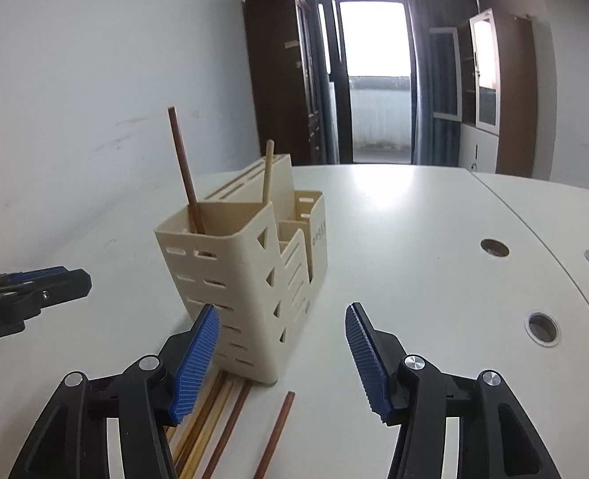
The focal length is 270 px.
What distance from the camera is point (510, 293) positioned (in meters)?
0.29

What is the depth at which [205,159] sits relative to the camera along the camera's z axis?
1.45 meters

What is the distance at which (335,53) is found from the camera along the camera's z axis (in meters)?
2.50

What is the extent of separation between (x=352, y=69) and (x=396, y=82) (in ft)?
1.68

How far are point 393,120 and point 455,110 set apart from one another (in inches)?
30.18

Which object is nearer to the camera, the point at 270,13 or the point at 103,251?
the point at 103,251

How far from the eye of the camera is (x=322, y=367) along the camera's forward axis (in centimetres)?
25.2

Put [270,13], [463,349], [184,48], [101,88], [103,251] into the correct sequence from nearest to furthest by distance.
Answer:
[463,349] → [103,251] → [101,88] → [184,48] → [270,13]

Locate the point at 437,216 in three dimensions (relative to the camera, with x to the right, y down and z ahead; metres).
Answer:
(0.285, -0.047, 0.491)

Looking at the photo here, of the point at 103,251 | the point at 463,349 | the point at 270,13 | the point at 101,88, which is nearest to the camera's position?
the point at 463,349

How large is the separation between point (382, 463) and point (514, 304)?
0.27 m

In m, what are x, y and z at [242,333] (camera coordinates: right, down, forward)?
(-0.042, 0.077, 0.214)

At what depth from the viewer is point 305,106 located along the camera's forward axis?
1.97 metres

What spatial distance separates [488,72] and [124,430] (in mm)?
2504

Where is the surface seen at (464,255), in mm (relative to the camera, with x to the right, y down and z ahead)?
(269, 24, 374)

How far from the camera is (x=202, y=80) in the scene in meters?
1.31

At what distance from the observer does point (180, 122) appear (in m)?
1.19

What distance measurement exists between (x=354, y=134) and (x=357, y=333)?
10.651ft

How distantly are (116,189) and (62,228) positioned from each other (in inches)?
11.00

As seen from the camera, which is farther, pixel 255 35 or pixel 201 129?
pixel 255 35

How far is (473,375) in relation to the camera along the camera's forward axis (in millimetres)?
207

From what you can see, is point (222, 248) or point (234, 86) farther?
point (234, 86)

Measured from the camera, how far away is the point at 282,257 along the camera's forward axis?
0.23 m
